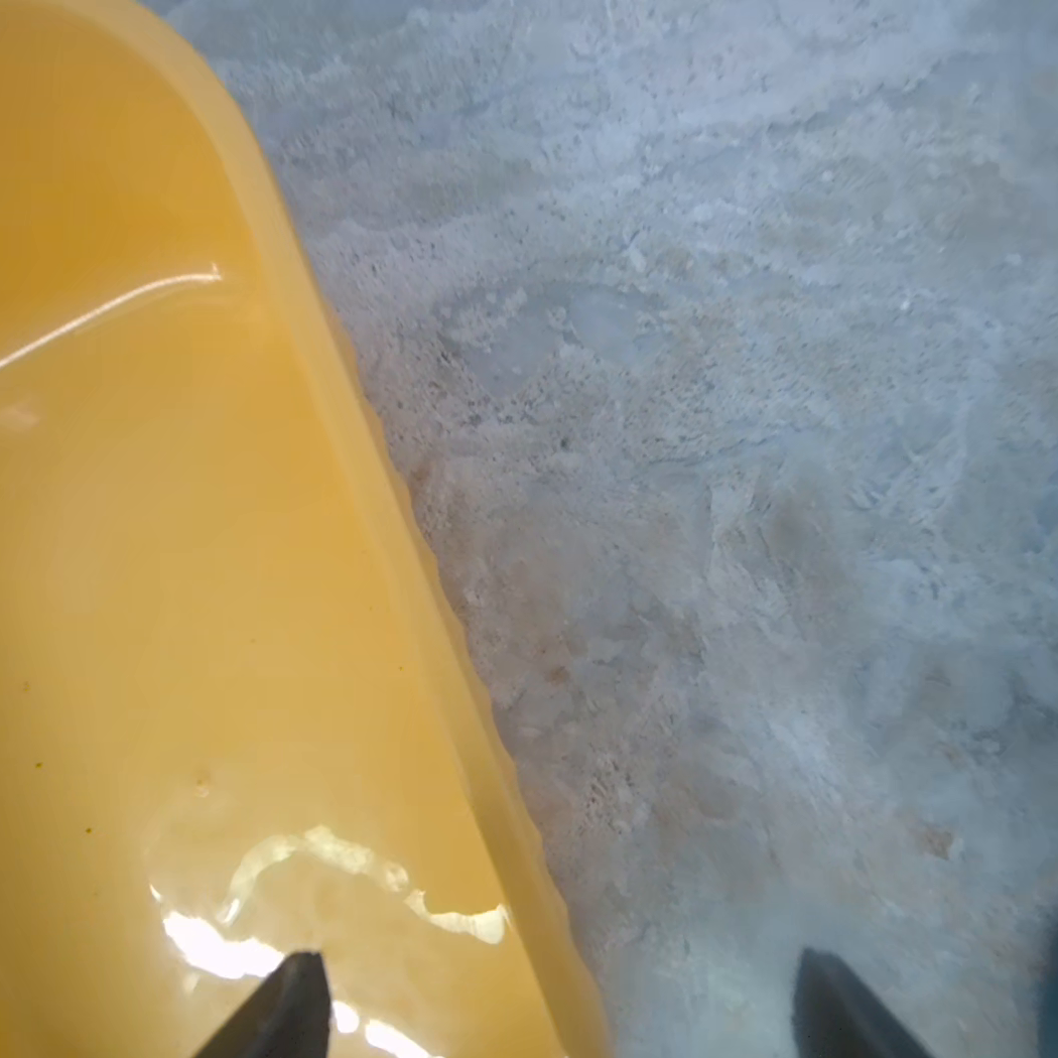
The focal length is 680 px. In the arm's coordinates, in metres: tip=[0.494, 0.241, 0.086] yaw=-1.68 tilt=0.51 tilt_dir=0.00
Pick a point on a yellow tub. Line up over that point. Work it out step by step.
Yellow tub: at (71, 741)
Where the gripper would land: (572, 844)
Gap right in the image ≈ -0.120 m
Gap up in the image ≈ 0.023 m
Image right, in the arm's axes = (cos(yaw), sin(yaw)) = (cos(-1.68), sin(-1.68)) = (-0.109, -0.994)
Image up, in the arm's axes = (-sin(yaw), cos(yaw)) = (0.994, -0.109)
Move = gap right * image right + gap up * image up = -0.120 * (-0.109, -0.994) + 0.023 * (0.994, -0.109) = (0.036, 0.117) m
New position = tip + move = (0.494, 0.241) + (0.036, 0.117) = (0.530, 0.358) m
Length of the move = sqrt(0.036^2 + 0.117^2) = 0.122 m
Lined up before moving (within 0.02 m)? 0.122 >= 0.02, so no
